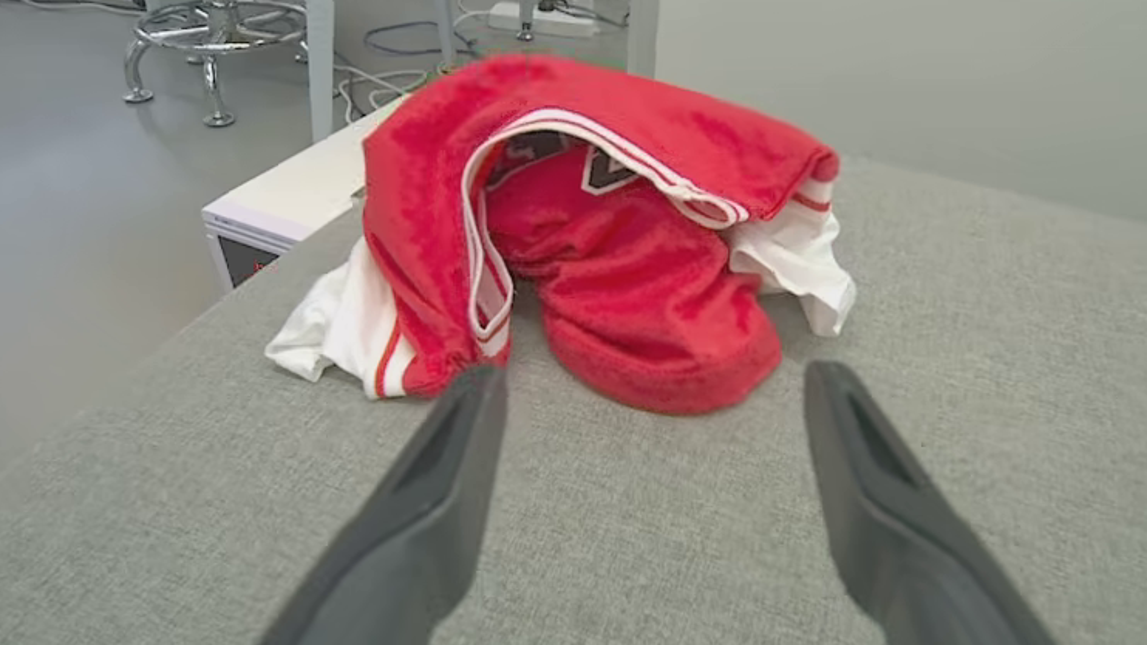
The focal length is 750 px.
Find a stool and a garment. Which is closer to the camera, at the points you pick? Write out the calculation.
Stool: at (223, 25), depth ≈ 126.3 cm
Garment: at (572, 177), depth ≈ 27.1 cm
Compare the depths: 27.1 < 126.3
Answer: garment
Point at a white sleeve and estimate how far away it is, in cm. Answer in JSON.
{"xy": [779, 249], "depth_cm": 28.0}
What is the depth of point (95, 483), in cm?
24.7
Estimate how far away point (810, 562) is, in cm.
22.1
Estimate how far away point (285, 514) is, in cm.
23.2
